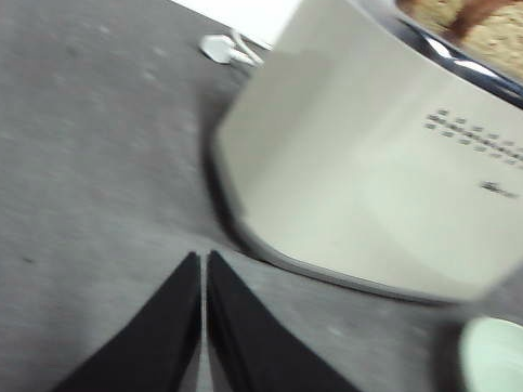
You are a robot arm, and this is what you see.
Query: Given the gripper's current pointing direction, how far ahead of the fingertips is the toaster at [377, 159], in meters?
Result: about 0.156 meters
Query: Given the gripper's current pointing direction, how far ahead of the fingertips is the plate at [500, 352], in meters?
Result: about 0.208 meters
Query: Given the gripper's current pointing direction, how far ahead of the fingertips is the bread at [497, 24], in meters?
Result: about 0.197 meters
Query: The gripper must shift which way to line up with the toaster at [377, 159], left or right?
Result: right
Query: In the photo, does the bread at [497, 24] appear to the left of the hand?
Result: no
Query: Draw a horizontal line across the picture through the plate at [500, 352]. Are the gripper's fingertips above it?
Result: yes
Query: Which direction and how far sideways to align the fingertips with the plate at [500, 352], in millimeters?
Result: 237 millimeters right
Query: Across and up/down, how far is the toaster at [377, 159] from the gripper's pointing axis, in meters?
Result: 0.098 meters right, then 0.034 meters down
